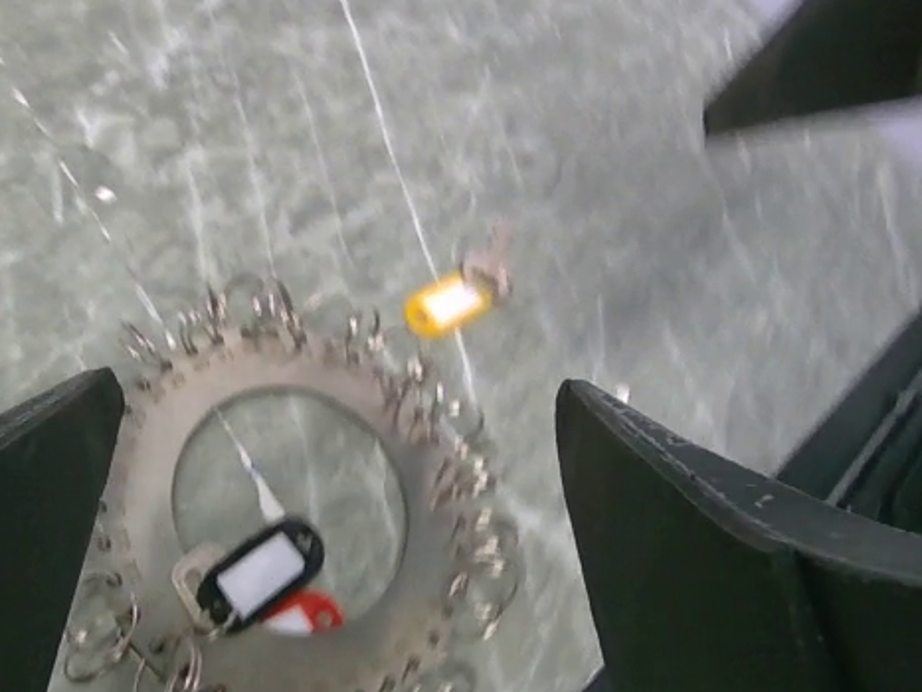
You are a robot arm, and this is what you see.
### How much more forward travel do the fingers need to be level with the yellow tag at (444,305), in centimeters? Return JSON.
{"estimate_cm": 13.6}

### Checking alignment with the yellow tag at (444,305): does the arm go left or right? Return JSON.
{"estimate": "right"}

